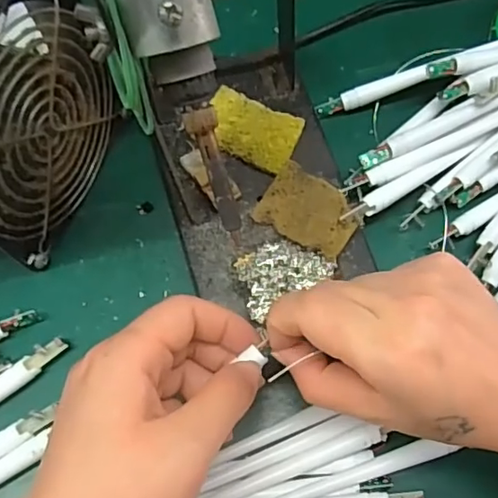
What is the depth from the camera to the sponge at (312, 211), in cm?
31.3
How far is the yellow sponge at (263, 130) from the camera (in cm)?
32.9
